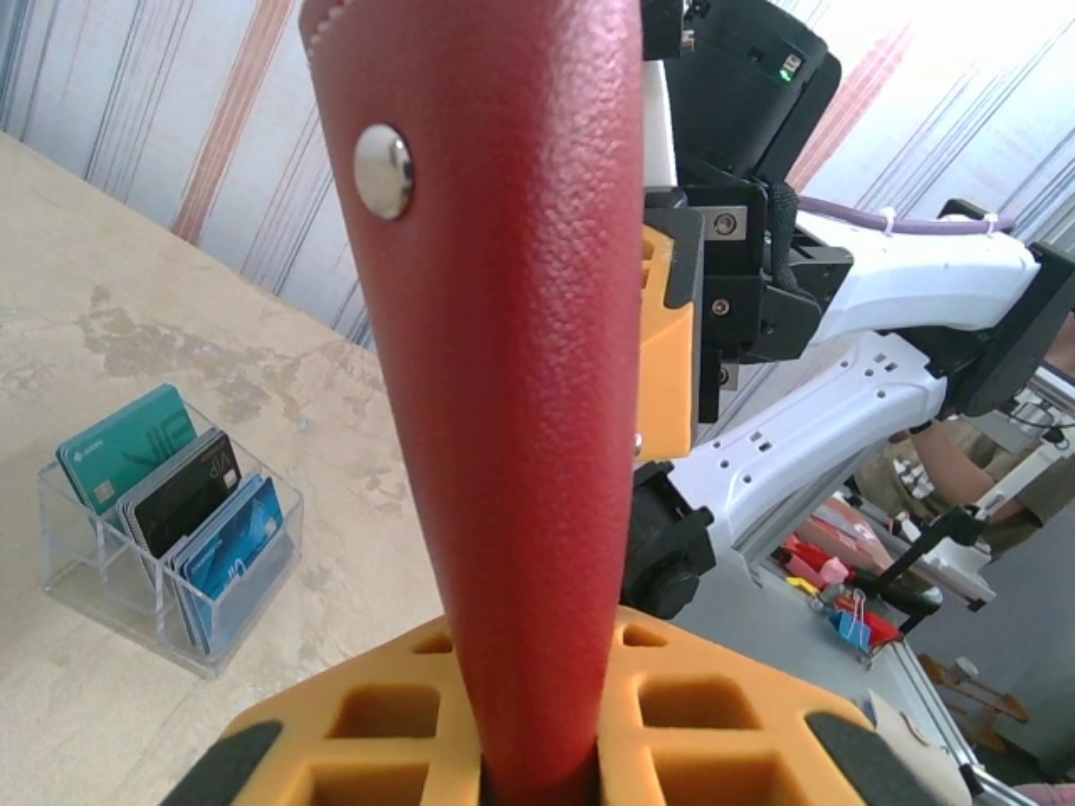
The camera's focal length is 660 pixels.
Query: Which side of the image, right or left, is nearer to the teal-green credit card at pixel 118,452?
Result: left
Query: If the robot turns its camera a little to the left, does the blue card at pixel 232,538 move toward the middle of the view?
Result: yes
